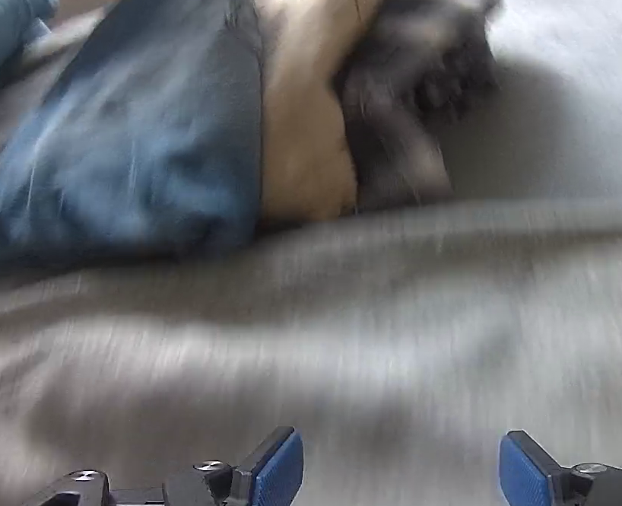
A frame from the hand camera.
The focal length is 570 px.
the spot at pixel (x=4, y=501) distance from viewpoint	20 centimetres
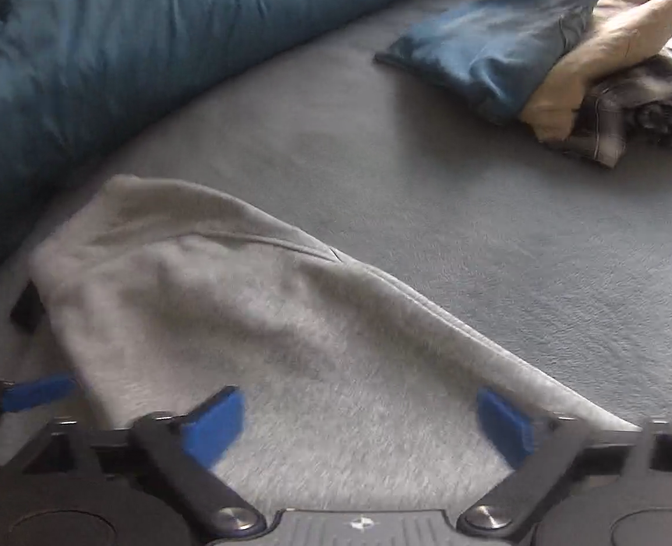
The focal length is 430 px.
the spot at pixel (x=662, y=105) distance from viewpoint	30 centimetres
